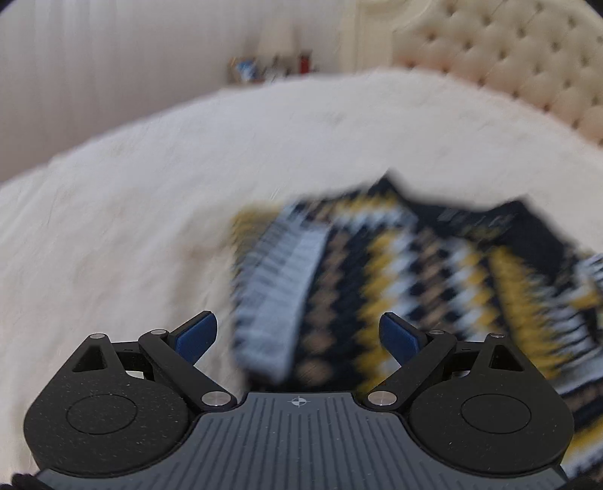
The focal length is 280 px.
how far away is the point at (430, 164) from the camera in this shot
12.3 inches.
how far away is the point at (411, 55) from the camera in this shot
34.1 inches.
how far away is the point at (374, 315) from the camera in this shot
5.9 inches.
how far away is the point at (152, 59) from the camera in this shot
33.6 inches.
